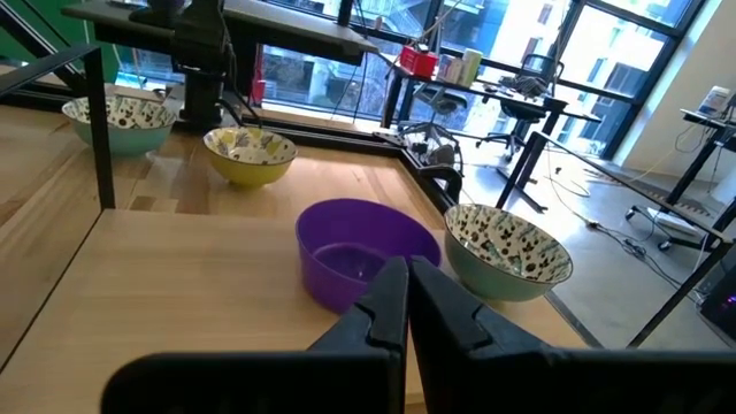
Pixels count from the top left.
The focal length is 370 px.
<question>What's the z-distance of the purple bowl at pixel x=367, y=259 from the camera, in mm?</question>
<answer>Depth: 341 millimetres.</answer>
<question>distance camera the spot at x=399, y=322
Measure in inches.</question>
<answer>2.6 inches or so.</answer>
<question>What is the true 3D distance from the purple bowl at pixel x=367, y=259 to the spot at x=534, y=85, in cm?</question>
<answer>My estimate is 312.8 centimetres.</answer>
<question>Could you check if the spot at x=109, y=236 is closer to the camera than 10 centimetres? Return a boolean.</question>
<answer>False</answer>
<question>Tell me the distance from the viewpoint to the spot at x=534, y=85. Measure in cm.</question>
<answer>299.5 centimetres from the camera.</answer>
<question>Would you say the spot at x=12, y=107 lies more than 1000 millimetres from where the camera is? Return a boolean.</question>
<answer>False</answer>
